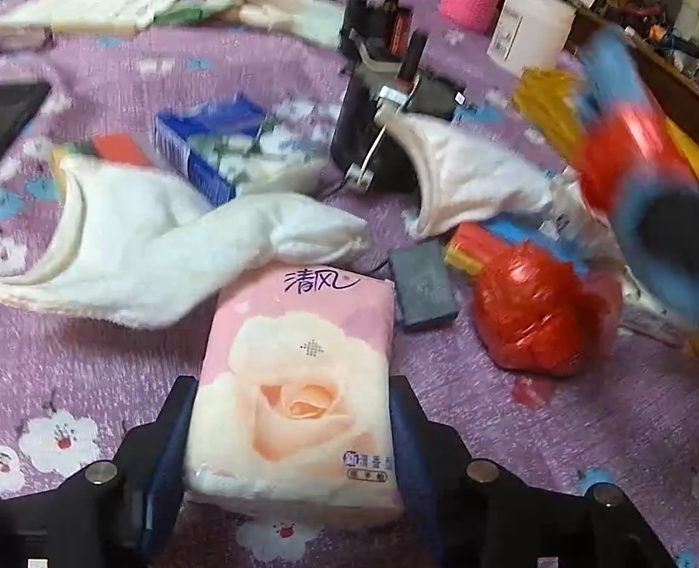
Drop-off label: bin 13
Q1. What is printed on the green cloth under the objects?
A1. The cloth is purple, not green, and it has a flower print.

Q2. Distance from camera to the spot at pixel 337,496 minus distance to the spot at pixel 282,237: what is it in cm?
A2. -4.3

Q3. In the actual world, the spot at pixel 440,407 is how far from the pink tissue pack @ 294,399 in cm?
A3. 7.1

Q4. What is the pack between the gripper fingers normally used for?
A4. Wiping hands or face

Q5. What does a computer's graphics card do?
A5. It processes and renders the images shown on the screen.

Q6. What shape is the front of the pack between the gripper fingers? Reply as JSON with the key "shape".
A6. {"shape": "rectangle"}

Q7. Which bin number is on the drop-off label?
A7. The drop-off label says bin 13.

